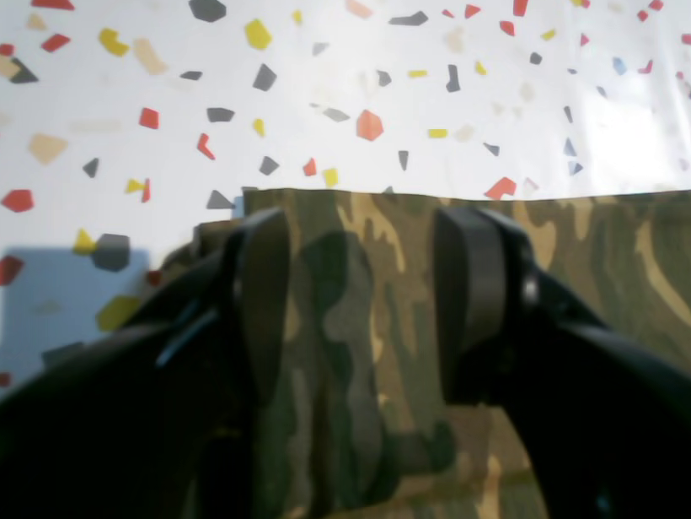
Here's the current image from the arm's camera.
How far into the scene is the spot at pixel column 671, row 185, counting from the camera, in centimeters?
approx. 21.4 cm
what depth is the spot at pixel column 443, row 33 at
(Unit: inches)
approx. 8.4 in
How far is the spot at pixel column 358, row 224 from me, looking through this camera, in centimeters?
approx. 17.9 cm
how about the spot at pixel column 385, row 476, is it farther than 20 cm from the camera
no
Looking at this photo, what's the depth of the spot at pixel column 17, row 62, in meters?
approx. 0.179 m
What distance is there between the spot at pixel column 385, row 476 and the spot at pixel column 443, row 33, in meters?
approx. 0.191 m
